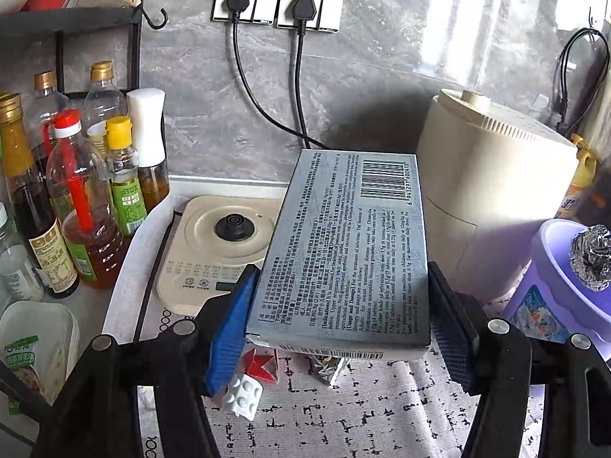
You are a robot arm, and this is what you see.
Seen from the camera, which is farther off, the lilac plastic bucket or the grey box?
the lilac plastic bucket
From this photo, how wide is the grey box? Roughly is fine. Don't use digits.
sixty-two millimetres
